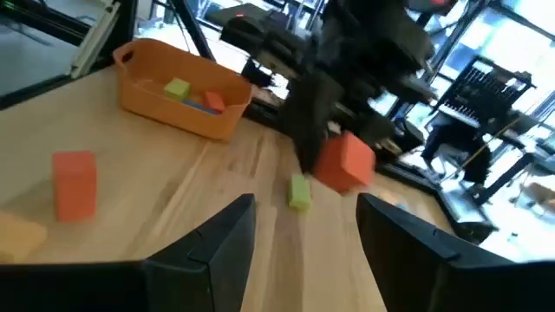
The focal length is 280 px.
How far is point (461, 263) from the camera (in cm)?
5.7
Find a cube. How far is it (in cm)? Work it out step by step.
Position in the image: (176, 89)
Edges: (166, 84), (187, 93)
Size in pixels = sqrt((187 - 166)**2 + (93 - 84)**2) = 23 px
Physical size ~ 3.7 cm
Depth = focal length * physical size / size in pixels = 280 * 3.7 / 23 = 45.0 cm
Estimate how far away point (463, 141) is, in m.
2.713
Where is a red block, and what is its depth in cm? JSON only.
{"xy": [74, 164], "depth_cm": 24.5}
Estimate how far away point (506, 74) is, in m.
1.895
